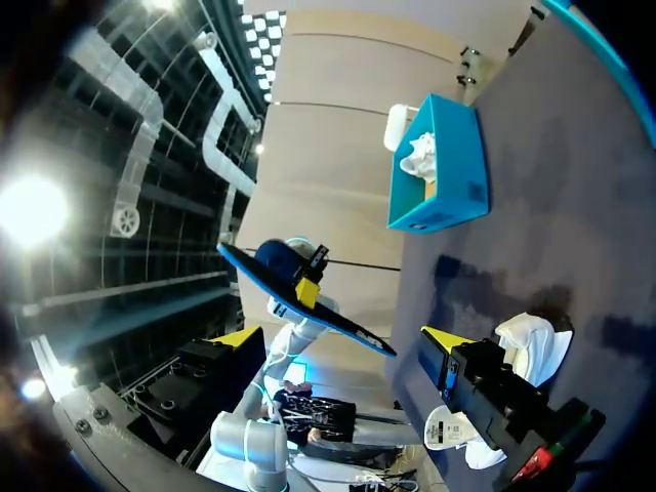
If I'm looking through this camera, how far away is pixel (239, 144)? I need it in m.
4.6
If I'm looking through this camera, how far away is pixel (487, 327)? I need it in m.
0.3
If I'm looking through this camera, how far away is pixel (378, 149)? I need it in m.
1.8
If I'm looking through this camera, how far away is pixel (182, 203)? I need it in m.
3.6
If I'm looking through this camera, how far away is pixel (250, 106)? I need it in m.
4.3
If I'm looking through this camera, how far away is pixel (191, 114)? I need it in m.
2.8
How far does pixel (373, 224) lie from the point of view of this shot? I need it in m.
1.8
